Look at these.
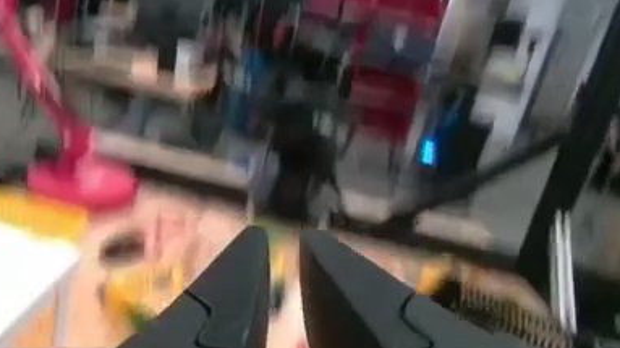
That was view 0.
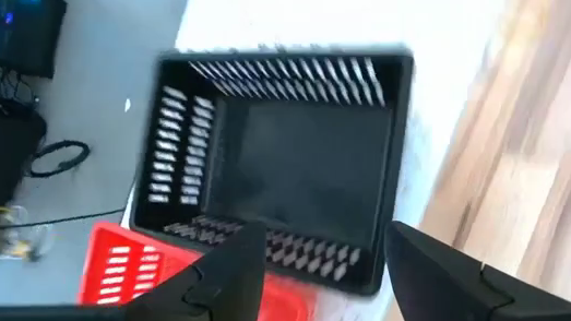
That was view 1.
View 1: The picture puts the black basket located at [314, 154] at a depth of 0.7 feet.
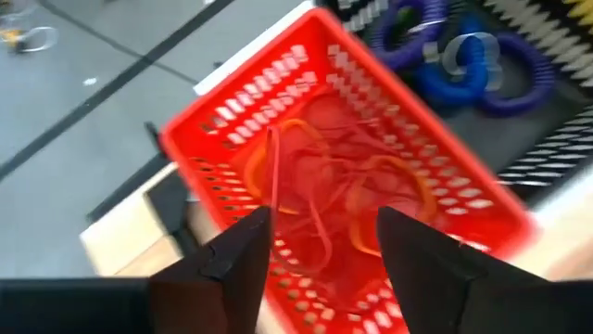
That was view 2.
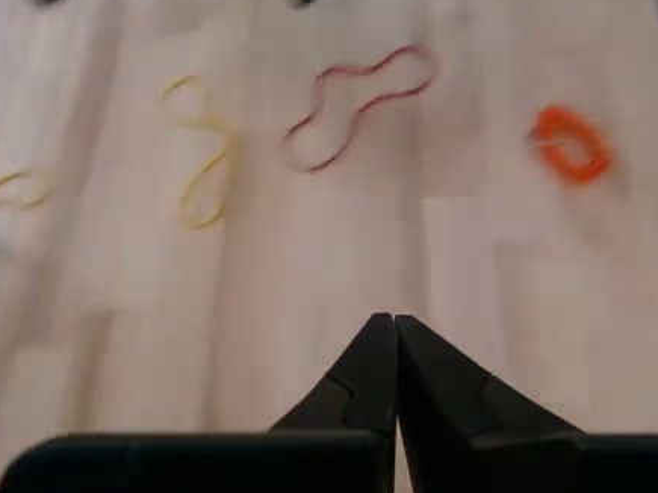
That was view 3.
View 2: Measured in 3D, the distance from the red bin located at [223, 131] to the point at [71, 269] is 5.1 feet.
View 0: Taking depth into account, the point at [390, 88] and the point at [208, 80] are 6.3 feet apart.
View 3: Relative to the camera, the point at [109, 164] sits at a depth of 1.3 feet.
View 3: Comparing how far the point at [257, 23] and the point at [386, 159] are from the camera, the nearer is the point at [386, 159].
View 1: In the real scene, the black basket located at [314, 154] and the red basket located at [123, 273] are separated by 0.5 feet, point to point.
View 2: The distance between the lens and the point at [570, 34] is 0.5 feet.
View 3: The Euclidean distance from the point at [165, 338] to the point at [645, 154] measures 1.1 feet.
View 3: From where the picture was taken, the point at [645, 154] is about 1.1 feet away.
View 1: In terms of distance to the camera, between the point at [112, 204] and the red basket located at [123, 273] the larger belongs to the point at [112, 204].
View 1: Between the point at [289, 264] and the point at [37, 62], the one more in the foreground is the point at [289, 264].
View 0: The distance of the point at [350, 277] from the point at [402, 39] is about 12.8 feet.
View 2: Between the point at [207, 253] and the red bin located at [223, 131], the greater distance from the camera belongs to the red bin located at [223, 131].
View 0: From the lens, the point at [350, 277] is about 0.3 feet away.
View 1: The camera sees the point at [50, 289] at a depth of 6.2 feet.
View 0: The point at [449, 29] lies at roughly 12.5 feet from the camera.
